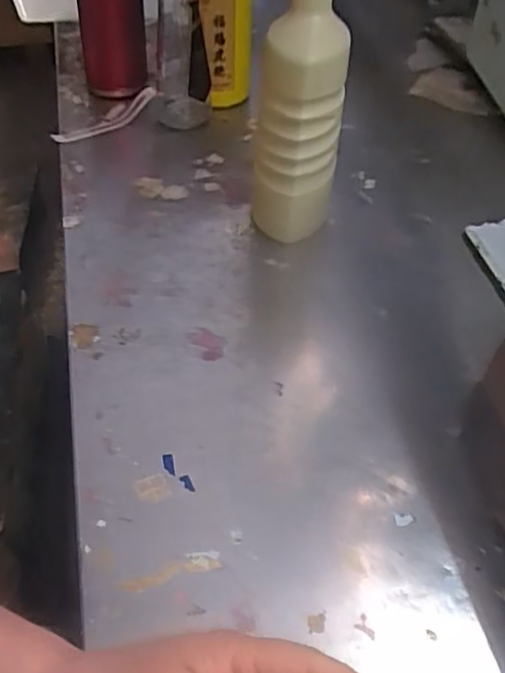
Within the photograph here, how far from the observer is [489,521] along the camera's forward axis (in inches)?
16.72

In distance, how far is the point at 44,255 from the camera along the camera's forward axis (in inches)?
57.64

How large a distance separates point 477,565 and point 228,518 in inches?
6.58

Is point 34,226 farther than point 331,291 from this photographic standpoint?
Yes

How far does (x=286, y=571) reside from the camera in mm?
392

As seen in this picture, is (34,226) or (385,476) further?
(34,226)

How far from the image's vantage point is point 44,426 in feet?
3.52

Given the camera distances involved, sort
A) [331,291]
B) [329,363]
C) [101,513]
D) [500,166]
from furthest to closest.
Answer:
[500,166] → [331,291] → [329,363] → [101,513]

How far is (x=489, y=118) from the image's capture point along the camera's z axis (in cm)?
79.9

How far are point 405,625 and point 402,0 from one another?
81.6cm

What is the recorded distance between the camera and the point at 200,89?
735mm

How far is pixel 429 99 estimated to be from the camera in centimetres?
82.3

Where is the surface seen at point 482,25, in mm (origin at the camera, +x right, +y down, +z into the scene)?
(269, -363, 812)

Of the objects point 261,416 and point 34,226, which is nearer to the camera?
point 261,416

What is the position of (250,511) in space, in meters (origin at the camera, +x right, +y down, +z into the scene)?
(-0.001, 0.123, 0.420)

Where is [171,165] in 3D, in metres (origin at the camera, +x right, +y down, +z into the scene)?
(-0.091, -0.186, 0.703)

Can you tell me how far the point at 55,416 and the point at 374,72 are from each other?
28.99 inches

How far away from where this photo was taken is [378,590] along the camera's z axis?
1.272 feet

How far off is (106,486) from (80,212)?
12.72 inches

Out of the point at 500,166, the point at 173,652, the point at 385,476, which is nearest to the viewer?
the point at 173,652

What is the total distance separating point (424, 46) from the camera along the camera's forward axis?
88.6 centimetres

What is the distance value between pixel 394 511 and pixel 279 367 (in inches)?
5.98

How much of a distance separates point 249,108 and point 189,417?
484mm
